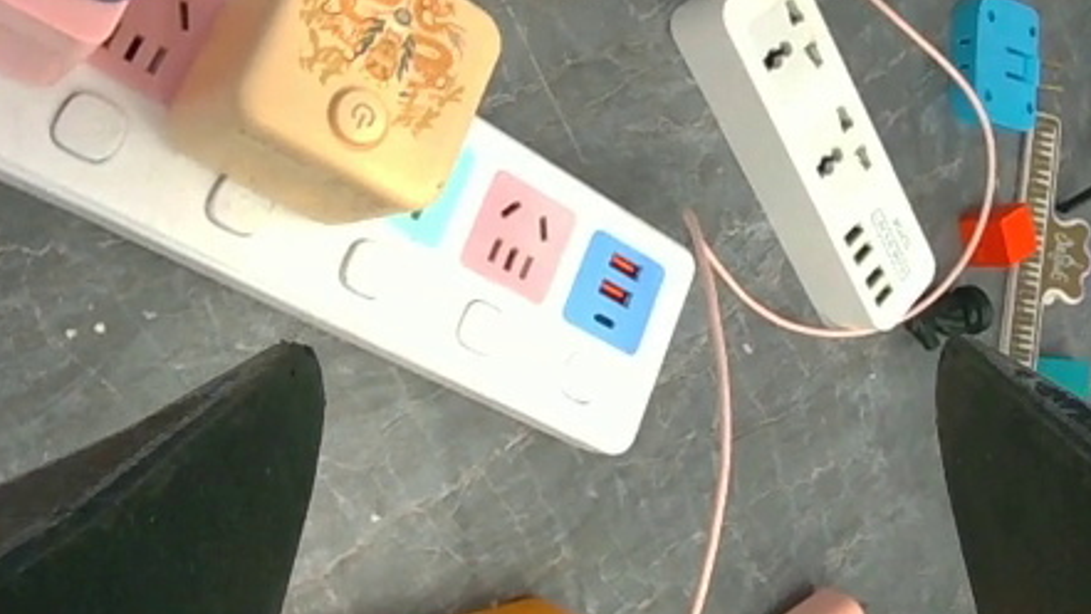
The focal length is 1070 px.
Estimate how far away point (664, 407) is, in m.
0.416
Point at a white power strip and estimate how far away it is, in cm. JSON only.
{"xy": [748, 28], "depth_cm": 40.5}
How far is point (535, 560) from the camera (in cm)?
38.0
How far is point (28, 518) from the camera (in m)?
0.086
